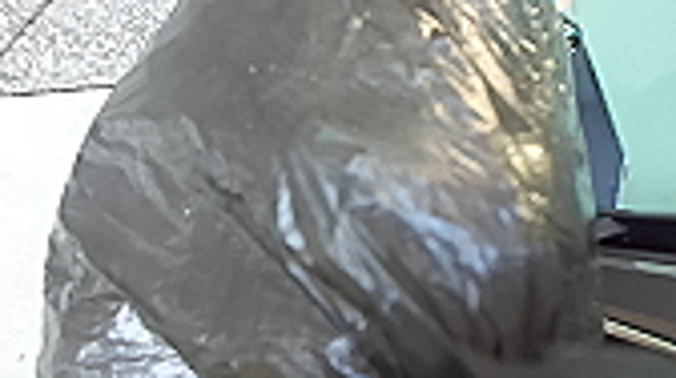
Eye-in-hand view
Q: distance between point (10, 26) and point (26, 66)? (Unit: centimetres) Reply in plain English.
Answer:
Between point (10, 26) and point (26, 66), the distance is 14.3 cm.
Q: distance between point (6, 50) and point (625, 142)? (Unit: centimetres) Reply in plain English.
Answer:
Between point (6, 50) and point (625, 142), the distance is 118.8 cm.
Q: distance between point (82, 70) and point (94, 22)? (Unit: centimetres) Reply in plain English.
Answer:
Between point (82, 70) and point (94, 22), the distance is 14.7 cm.
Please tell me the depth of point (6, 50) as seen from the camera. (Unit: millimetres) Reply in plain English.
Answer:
The distance from the camera to point (6, 50) is 701 mm.
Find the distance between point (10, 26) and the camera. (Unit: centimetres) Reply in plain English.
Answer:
From where the picture was taken, point (10, 26) is about 71.8 cm away.
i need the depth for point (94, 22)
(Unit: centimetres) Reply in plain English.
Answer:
Point (94, 22) is at a depth of 76.3 cm.
